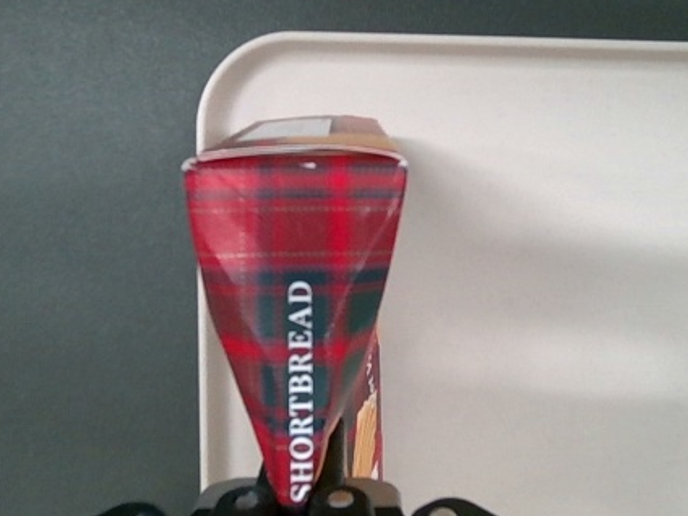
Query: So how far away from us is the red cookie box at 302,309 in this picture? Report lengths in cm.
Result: 12
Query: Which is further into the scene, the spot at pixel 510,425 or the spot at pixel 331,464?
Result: spot at pixel 510,425
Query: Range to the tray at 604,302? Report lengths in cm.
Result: 24
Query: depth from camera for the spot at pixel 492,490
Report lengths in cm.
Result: 25
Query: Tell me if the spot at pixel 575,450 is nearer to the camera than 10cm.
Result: No
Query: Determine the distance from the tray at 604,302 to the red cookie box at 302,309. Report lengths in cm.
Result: 16
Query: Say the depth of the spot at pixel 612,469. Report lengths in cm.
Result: 25
